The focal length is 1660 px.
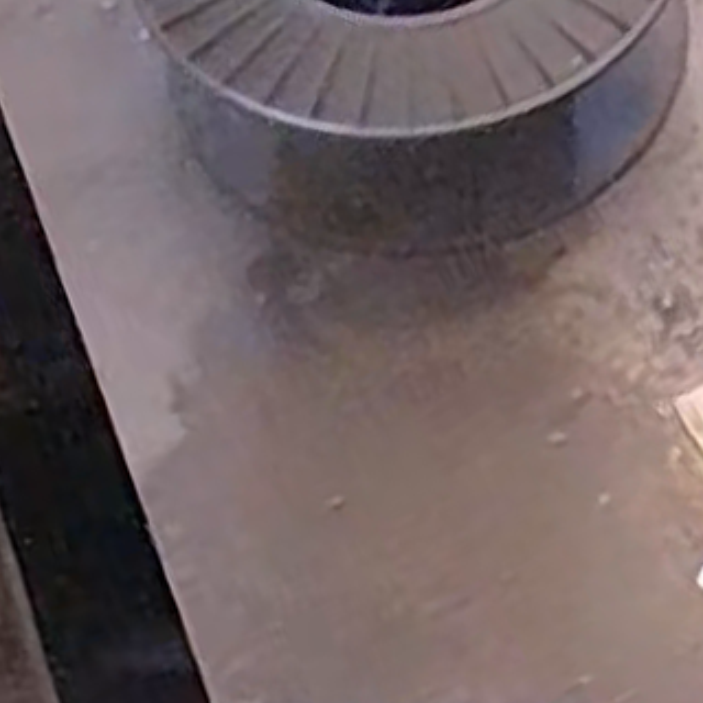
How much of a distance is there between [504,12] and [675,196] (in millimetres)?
129

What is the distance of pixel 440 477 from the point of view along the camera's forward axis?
73.7 cm

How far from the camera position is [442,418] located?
0.745m

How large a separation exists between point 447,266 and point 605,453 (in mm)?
114

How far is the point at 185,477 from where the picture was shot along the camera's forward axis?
76.3cm

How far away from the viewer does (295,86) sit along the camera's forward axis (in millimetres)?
730

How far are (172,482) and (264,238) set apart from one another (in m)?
0.121

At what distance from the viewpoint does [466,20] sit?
2.346ft

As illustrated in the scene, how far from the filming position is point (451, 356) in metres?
0.749

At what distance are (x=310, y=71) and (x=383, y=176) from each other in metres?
0.072

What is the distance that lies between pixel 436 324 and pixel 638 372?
94mm

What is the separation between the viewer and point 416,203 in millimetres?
772

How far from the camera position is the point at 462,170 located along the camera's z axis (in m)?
0.774

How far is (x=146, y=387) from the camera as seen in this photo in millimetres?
770

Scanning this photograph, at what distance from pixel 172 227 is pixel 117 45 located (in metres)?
0.132

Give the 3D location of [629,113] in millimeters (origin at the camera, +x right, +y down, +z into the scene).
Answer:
(134, -115, 790)

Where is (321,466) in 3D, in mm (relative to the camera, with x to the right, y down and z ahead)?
(-13, 51, 750)

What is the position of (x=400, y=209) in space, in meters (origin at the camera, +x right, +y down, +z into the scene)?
(0.023, -0.066, 0.773)
